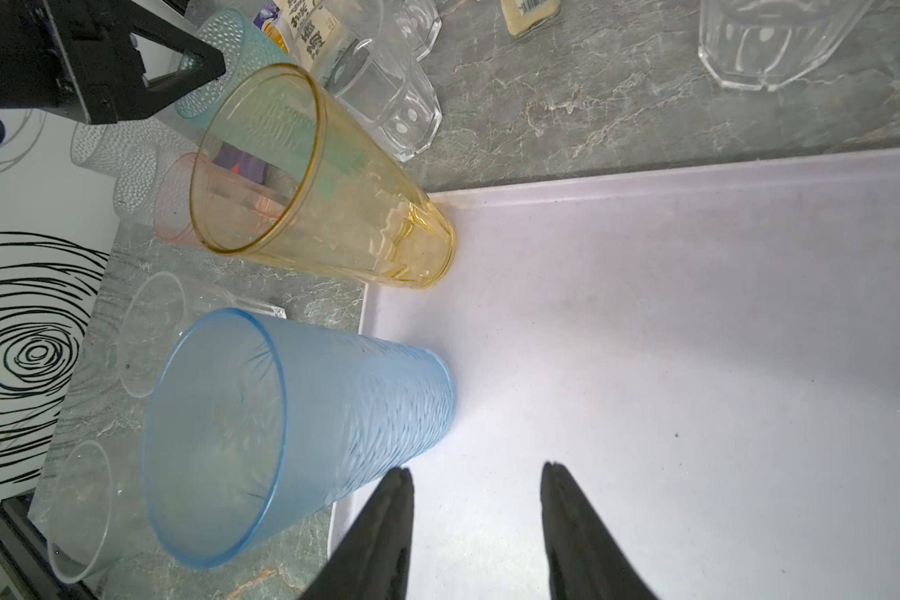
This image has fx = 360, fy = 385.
The left/right gap between the gripper fingers and the tray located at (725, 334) measures 13.4 centimeters to the right.
